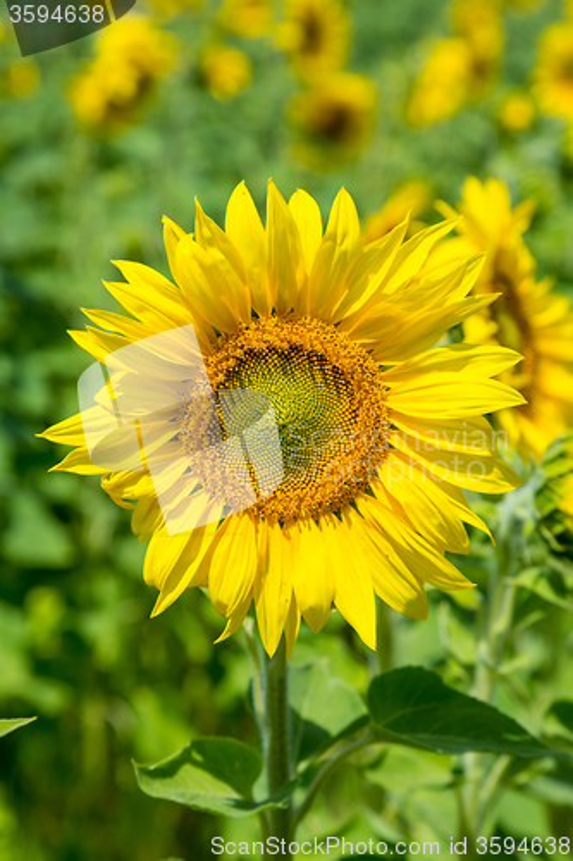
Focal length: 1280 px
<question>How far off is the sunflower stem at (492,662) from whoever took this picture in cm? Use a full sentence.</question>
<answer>The sunflower stem at (492,662) is at a depth of 68.7 centimeters.</answer>
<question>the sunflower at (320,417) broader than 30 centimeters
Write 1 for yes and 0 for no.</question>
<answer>0</answer>
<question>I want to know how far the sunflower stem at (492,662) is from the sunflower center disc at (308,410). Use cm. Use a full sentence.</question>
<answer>Measured in 3D, the distance from the sunflower stem at (492,662) to the sunflower center disc at (308,410) is 20.0 centimeters.</answer>
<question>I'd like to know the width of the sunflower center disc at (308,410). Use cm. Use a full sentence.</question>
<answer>The physical width of the sunflower center disc at (308,410) comes out to 8.9 centimeters.</answer>
